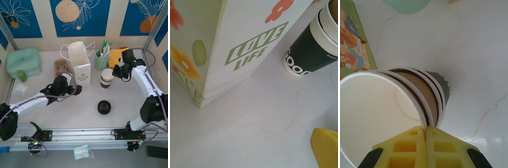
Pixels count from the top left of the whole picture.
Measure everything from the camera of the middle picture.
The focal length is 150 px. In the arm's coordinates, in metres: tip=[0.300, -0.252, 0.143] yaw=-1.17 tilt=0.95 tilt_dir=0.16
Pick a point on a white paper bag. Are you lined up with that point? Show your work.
White paper bag: pixel (265, 38)
Where the gripper would land if lowered vertically: (209, 146)
Error right in the picture ≈ 0.025 m
Error up in the picture ≈ 0.084 m
Picture right, in the arm's axes = (cos(yaw), sin(yaw)) = (cos(-1.17), sin(-1.17)) = (0.390, -0.921)
Picture up, in the arm's axes = (-sin(yaw), cos(yaw)) = (0.921, 0.390)
Move = error right × picture right + error up × picture up = 0.025 × (0.390, -0.921) + 0.084 × (0.921, 0.390) = (0.087, 0.010) m
Goal = tip + move = (0.300, -0.252) + (0.087, 0.010) = (0.387, -0.242) m
Distance to move = √(0.087² + 0.010²) = 0.088 m
Lined up (within 0.02 m)? 0.088 ≥ 0.02, so no
